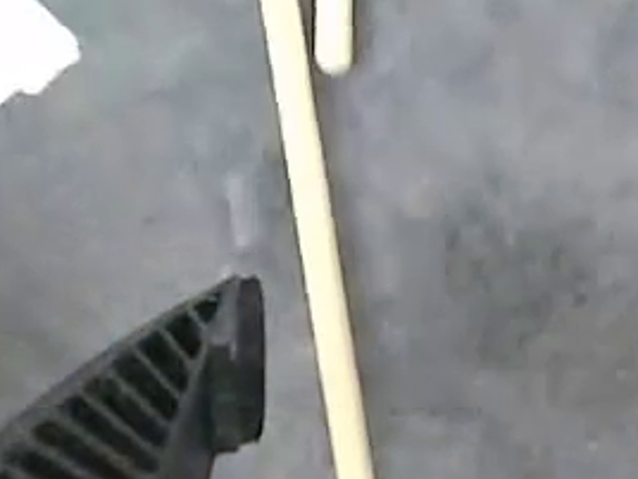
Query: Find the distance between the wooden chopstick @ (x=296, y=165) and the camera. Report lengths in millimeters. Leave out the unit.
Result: 166
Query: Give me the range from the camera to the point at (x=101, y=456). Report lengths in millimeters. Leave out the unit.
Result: 103
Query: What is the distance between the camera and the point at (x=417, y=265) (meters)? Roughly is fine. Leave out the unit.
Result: 0.17
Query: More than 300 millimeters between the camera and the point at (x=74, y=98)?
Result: Nope
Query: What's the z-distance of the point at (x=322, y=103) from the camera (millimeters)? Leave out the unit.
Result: 167
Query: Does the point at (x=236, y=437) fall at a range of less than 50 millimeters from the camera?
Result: Nope
